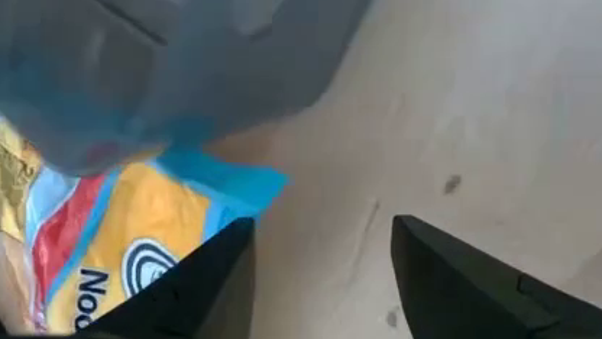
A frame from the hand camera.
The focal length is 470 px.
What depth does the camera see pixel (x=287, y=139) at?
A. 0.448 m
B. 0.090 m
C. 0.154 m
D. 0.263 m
C
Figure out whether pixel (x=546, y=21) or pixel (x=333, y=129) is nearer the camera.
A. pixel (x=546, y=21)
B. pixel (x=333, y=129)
A
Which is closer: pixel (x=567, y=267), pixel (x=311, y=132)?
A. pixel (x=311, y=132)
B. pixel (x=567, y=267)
B
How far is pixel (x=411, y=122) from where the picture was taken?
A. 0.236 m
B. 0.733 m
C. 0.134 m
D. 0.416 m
C
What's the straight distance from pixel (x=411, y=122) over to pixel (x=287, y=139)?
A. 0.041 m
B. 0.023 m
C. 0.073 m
A
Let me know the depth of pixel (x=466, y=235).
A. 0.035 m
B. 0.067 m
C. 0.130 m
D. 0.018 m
C
